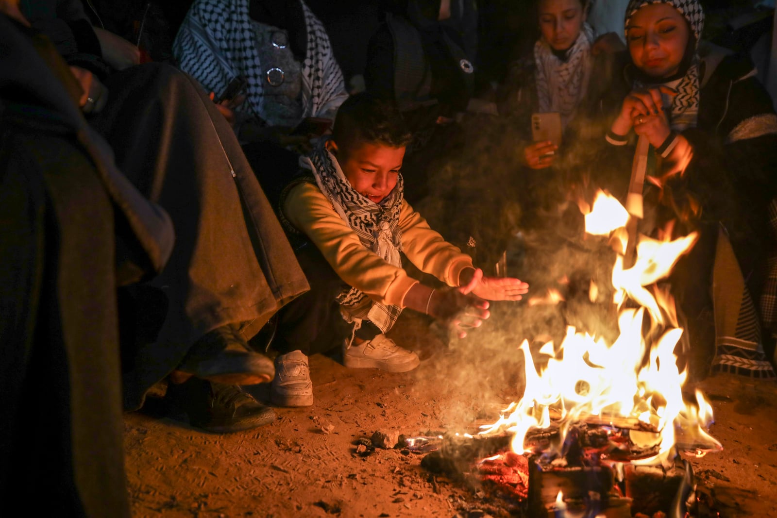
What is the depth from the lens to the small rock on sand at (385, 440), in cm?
235.5
